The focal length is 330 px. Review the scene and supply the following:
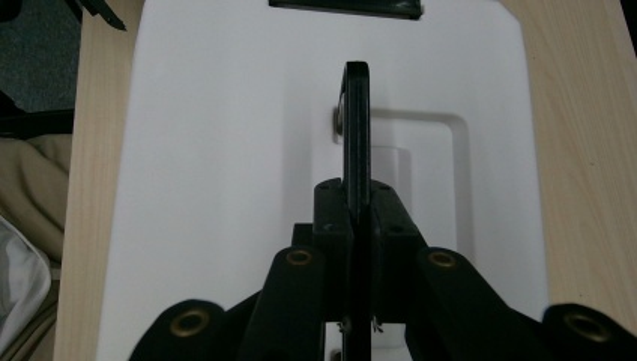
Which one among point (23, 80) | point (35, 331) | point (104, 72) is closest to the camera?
point (104, 72)

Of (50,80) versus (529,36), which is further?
(50,80)

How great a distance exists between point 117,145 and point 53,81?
92.0 centimetres

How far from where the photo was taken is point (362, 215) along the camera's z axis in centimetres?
8.8

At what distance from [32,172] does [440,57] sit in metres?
0.437

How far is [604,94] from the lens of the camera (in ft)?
1.161

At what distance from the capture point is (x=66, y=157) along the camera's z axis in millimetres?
373

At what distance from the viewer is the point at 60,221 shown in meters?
0.365

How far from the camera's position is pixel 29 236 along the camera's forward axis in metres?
0.353

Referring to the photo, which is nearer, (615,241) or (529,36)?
(615,241)

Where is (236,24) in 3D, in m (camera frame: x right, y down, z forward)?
(-0.030, -0.059, 0.122)

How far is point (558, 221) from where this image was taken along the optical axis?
32.3 cm

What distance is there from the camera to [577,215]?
326 mm

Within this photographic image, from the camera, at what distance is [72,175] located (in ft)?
0.957

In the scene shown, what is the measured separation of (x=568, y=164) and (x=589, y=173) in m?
0.024

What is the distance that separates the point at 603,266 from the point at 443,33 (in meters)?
0.334

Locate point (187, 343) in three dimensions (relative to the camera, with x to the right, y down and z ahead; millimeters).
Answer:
(-21, 26, 52)
